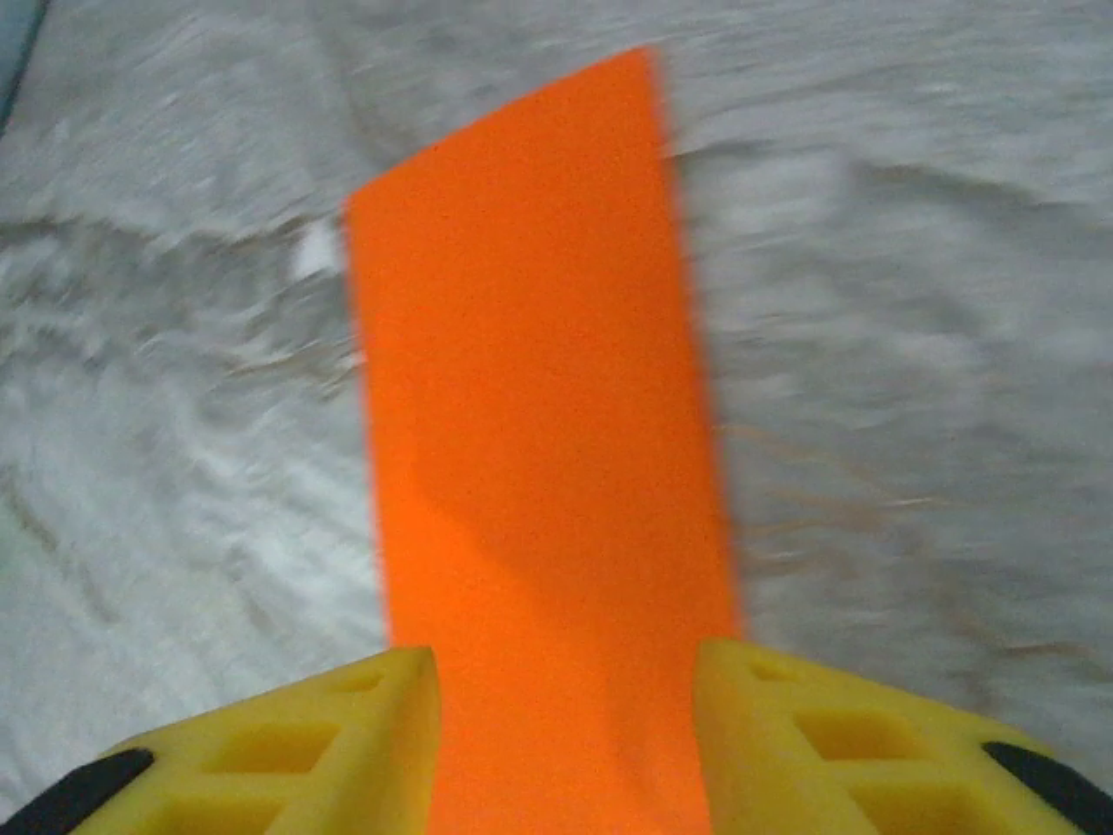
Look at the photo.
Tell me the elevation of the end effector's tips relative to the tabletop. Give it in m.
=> about 0.053 m
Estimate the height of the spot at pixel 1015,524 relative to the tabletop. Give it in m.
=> about 0.000 m
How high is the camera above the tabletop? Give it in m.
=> about 0.135 m
